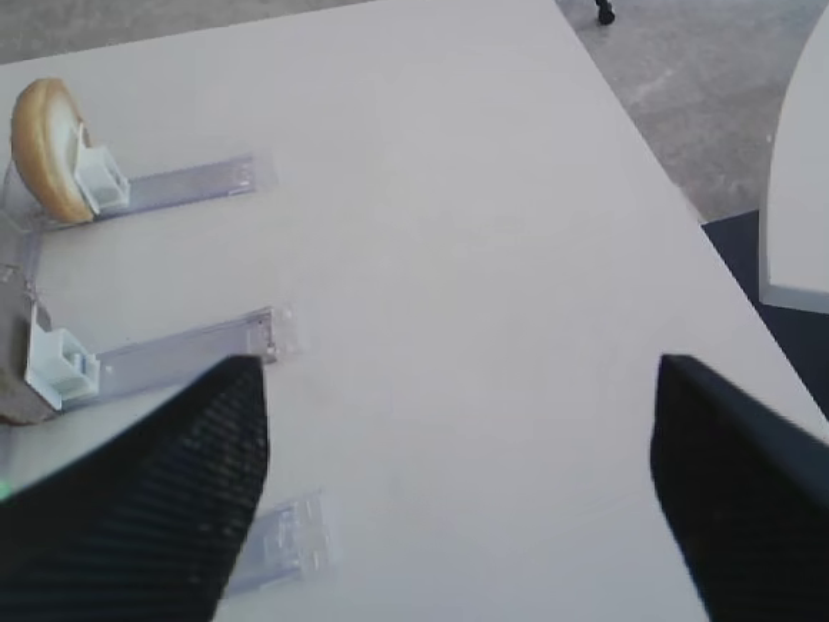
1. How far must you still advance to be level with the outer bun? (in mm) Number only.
325
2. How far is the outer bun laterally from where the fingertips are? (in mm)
left 249
